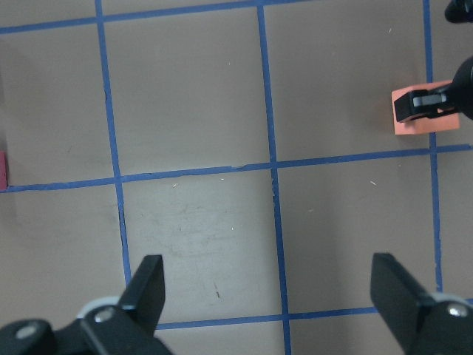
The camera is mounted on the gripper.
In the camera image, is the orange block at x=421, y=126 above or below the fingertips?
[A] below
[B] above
B
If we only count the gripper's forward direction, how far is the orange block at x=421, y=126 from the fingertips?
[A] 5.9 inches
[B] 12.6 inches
B
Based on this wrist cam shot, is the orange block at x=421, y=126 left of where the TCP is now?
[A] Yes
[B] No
B
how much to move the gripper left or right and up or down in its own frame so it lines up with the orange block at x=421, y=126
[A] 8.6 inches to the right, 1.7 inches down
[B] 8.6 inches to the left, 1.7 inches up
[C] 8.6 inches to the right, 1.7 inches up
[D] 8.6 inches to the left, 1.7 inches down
C
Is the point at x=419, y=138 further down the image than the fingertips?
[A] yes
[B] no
B
